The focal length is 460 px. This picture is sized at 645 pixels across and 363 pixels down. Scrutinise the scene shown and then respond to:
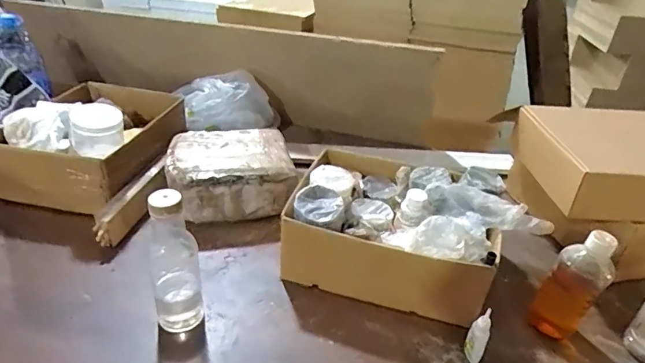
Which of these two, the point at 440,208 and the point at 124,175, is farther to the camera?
the point at 124,175

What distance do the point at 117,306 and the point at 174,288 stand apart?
0.102m

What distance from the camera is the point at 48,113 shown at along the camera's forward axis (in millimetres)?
870

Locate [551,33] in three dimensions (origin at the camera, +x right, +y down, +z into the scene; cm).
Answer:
(85.3, -55.1, 170.6)

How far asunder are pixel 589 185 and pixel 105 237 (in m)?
0.763

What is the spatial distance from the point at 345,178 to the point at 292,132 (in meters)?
0.396

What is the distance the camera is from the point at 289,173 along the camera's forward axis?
830mm

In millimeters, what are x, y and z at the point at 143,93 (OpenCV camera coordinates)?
(-401, -197, 1021)

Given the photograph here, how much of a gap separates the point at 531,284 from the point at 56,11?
112.8 cm

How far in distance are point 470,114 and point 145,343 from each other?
1.351 meters

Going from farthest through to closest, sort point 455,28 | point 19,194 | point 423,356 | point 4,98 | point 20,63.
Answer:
point 455,28 > point 20,63 > point 4,98 > point 19,194 > point 423,356

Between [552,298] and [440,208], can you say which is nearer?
[552,298]

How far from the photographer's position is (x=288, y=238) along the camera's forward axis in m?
0.684

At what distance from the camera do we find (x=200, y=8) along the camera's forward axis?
8.654ft

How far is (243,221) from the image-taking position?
2.778ft

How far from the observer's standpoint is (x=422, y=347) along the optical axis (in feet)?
2.094

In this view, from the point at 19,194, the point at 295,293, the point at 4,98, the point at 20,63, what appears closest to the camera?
the point at 295,293

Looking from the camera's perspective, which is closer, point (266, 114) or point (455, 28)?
point (266, 114)

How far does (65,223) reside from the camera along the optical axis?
0.810m

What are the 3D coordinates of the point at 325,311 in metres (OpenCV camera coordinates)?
(0.005, 0.194, 0.683)

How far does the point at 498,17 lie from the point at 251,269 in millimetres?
1199

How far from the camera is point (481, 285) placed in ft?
2.078

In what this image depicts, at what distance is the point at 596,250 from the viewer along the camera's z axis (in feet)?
1.914
